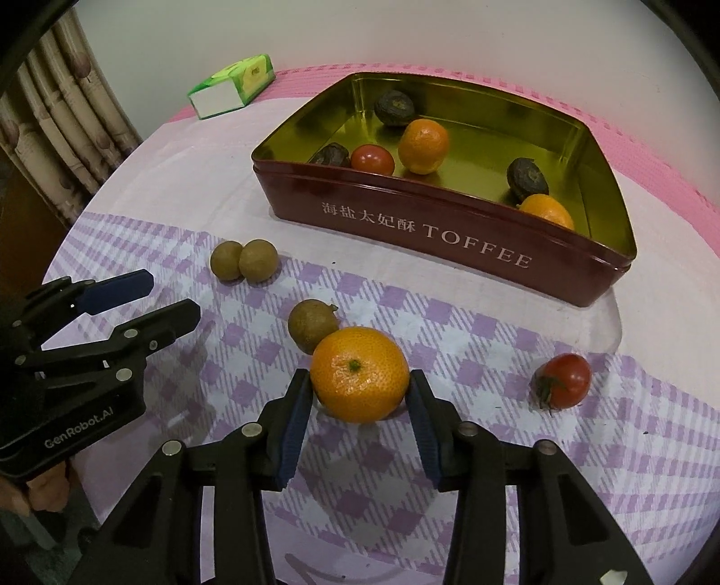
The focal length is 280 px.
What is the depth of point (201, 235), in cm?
19.2
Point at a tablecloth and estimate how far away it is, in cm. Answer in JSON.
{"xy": [405, 495], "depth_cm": 10.4}
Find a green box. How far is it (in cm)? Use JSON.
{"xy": [231, 85], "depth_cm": 27.9}
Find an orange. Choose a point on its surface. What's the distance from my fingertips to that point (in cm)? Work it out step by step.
Where the fingertips would meet: pixel (360, 382), depth ≈ 12.9 cm
Orange: pixel (358, 374), depth ≈ 10.1 cm
Forward = object depth - fingertip depth = 10.1 - 12.9 = -2.8 cm
Right of the fingertips ≈ -0.1 cm
Down from the fingertips ≈ -1.1 cm
Total distance = √(forward² + right² + down²) = √((-2.8)² + (-0.1)² + (-1.1)²) = 3.0 cm
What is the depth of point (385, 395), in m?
0.101
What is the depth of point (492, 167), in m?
0.189
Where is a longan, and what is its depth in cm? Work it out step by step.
Position in the image: (312, 324)
Opposite edges: (293, 340), (329, 304)
Span in pixels = √((329 - 293)² + (340 - 304)²) = 51 px
True span ≈ 2.4 cm
Depth = focal length · true span / span in pixels = 280 · 2.4 / 51 = 13.2 cm
